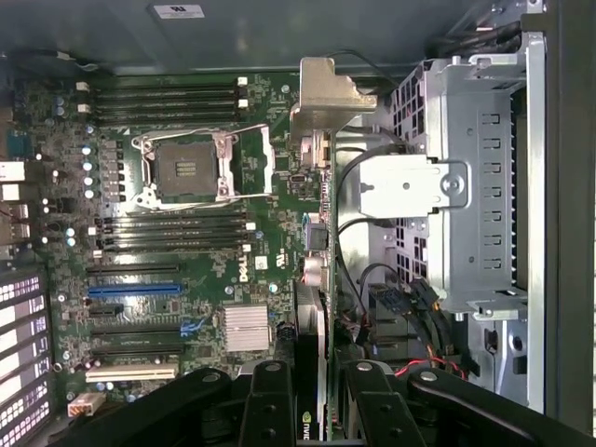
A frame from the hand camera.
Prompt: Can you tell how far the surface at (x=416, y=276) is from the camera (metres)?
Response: 0.320 m.

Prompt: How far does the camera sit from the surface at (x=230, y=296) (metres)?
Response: 0.364 m.

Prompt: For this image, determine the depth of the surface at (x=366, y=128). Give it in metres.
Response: 0.371 m.

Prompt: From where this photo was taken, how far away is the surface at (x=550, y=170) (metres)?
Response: 0.218 m.

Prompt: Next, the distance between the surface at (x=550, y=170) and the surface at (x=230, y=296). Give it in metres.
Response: 0.282 m.

